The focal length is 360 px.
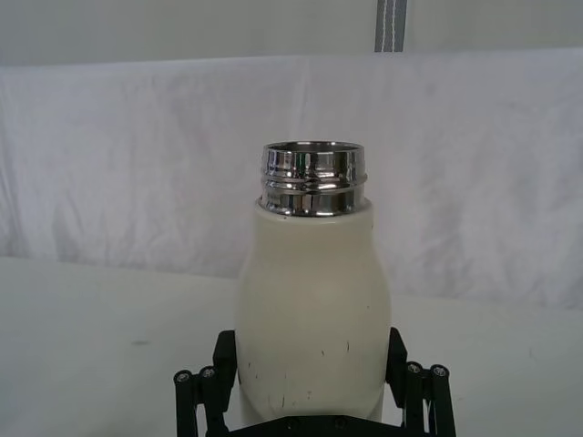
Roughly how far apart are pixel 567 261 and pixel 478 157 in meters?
0.19

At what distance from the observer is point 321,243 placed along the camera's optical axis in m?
0.13

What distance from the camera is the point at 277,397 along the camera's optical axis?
141mm

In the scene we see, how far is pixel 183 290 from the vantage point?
1.618ft

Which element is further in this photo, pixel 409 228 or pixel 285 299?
pixel 409 228

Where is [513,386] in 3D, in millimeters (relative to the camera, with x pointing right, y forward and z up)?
(195, 317, -145)

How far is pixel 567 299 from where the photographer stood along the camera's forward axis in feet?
1.63

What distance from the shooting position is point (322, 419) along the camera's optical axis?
0.13 meters

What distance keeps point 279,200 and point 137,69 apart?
0.51 metres

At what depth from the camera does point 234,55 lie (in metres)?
0.75

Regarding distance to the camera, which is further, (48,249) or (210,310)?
(48,249)

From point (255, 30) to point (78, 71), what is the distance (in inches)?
13.52

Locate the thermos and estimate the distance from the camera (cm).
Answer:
(314, 301), 13.1 cm

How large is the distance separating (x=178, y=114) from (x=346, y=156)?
47.3 cm

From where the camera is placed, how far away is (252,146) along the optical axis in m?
0.53

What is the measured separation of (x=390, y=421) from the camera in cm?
27.7

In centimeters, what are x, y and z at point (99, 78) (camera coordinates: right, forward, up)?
(-30.1, 54.8, 22.4)

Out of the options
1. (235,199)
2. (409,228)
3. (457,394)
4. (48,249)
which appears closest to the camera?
(457,394)
